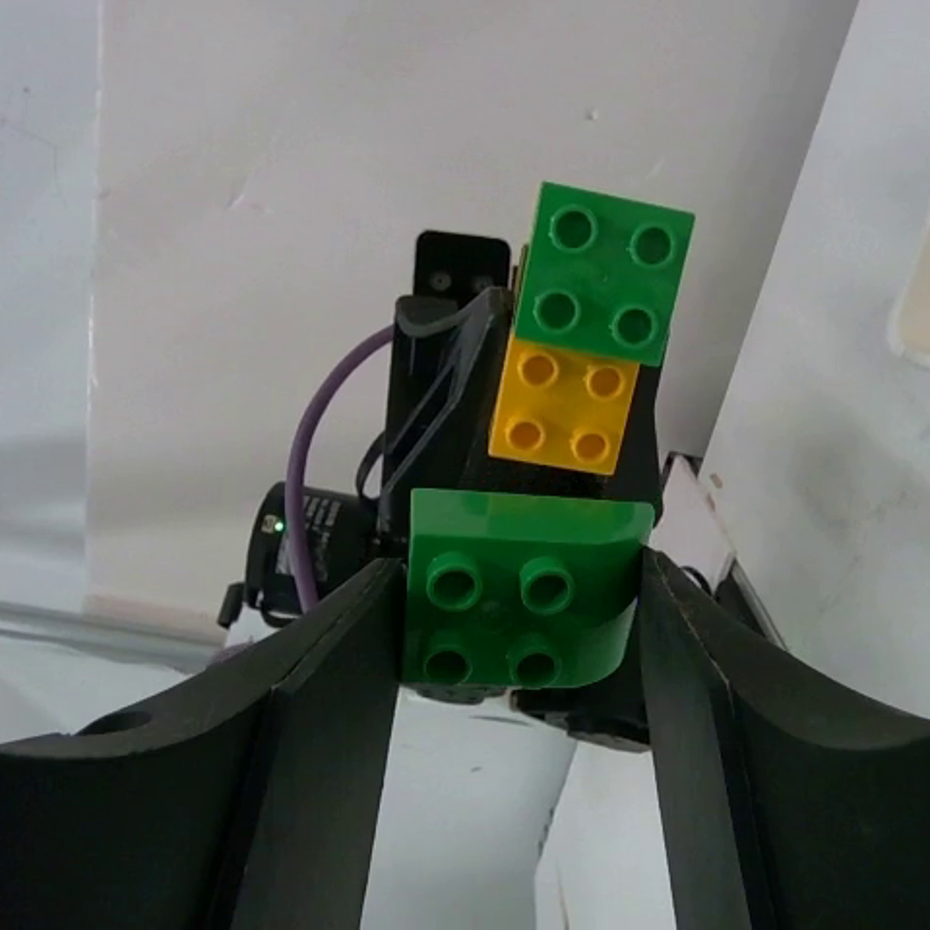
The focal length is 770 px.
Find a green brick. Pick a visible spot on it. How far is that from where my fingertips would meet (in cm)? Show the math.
Where the fingertips would meet: pixel (523, 569), depth ≈ 14.9 cm
Green brick: pixel (522, 582), depth ≈ 12.7 cm
Forward = object depth - fingertip depth = 12.7 - 14.9 = -2.2 cm
Right of the fingertips ≈ 0.1 cm
Down from the fingertips ≈ -0.1 cm
Straight-line distance = √(forward² + right² + down²) = √((-2.2)² + 0.1² + (-0.1)²) = 2.2 cm
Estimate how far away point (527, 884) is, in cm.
105.1
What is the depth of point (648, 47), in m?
0.612
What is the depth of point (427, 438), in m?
0.211
